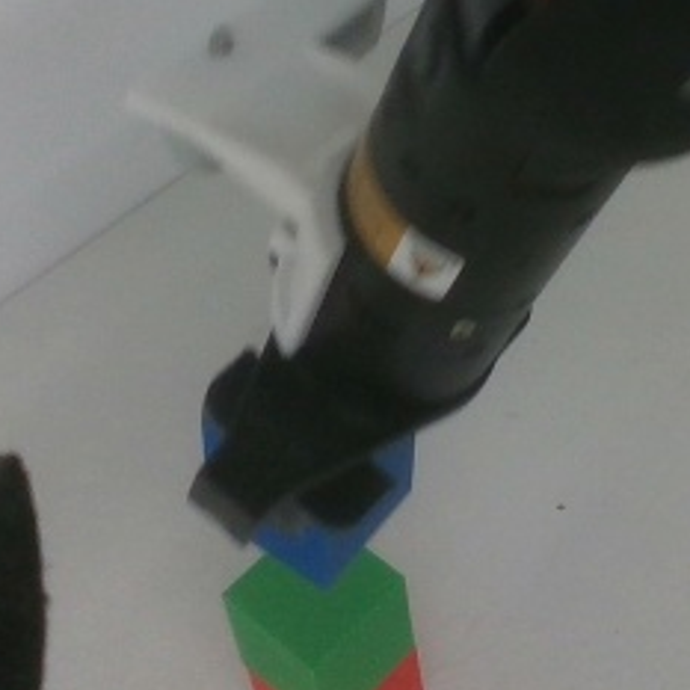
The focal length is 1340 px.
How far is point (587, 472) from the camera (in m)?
0.670
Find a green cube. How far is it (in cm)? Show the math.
Pixel: (327, 638)
Edges: (262, 564), (383, 677)
Size in the image = √((383 - 262)² + (677 - 564)²) = 166 px
Physical size ≈ 6.5 cm
Depth = focal length × physical size / size in the image = 1340 × 6.5 / 166 = 52.5 cm
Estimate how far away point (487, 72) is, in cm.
24.1
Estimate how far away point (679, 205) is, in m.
0.800
